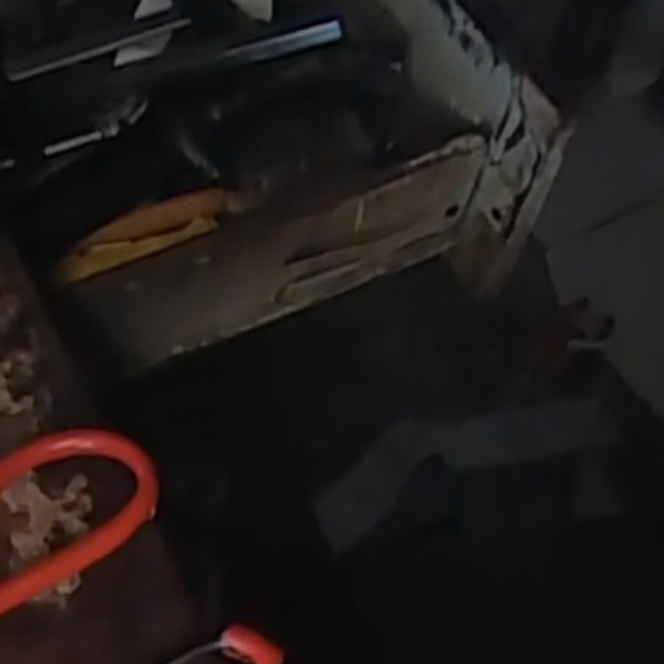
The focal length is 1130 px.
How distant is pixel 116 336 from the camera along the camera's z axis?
21.37 inches

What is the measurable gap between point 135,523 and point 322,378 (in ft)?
2.678

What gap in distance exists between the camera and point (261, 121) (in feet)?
1.955

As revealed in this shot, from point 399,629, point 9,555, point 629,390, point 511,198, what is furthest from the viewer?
point 629,390

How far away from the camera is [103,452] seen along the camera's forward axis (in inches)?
15.43

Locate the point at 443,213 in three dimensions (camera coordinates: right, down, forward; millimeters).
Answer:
(57, -61, 622)

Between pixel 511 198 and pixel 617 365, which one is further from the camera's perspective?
pixel 617 365

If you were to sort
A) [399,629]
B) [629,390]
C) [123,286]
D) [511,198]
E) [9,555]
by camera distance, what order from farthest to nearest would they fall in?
1. [629,390]
2. [399,629]
3. [511,198]
4. [123,286]
5. [9,555]

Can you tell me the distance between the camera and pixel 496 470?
1.238 m

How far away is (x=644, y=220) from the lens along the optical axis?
145.7cm

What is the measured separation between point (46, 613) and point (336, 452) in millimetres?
866

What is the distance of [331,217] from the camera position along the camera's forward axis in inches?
22.20

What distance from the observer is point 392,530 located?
1.157 meters

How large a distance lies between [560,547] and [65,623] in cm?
91.0

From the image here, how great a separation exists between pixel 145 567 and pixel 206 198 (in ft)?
0.832

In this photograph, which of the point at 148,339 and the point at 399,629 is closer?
the point at 148,339

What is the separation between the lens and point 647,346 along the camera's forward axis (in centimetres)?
134.5

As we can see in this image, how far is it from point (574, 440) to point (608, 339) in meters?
0.136

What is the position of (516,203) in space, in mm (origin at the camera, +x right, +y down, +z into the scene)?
(91, -63, 599)

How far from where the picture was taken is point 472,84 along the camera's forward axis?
1.945ft

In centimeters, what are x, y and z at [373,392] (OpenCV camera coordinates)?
(4.2, 6.5, 121.6)

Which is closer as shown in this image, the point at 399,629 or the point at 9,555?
the point at 9,555

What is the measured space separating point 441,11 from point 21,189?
22.7cm
